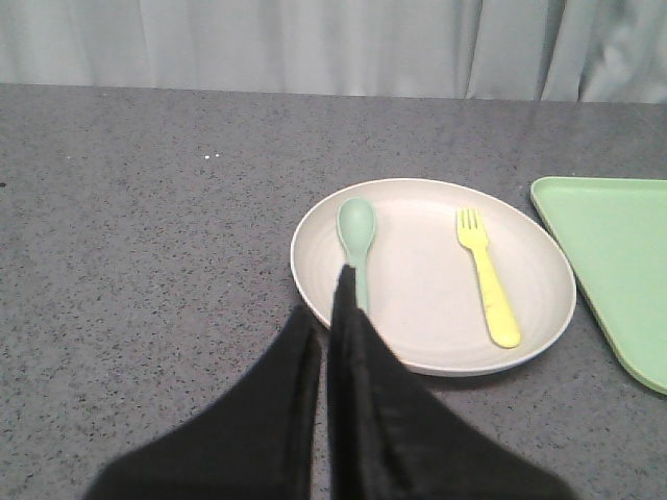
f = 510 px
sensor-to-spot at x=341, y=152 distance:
60.3cm
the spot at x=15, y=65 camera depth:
69.4cm
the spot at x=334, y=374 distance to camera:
11.4cm
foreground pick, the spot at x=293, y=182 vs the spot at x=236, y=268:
The spot at x=236, y=268
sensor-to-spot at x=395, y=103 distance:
72.0cm
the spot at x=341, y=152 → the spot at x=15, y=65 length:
46.6cm
